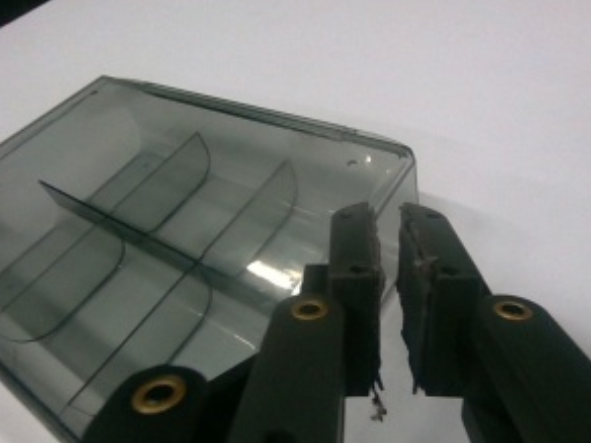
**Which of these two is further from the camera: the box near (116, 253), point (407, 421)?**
the box near (116, 253)

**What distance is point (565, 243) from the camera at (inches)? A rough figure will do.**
6 in

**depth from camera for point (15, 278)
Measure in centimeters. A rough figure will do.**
23 cm

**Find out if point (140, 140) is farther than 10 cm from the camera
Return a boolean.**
true

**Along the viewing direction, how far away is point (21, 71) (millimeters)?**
416 mm

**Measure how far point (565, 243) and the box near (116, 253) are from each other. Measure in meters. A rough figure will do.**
0.20 m

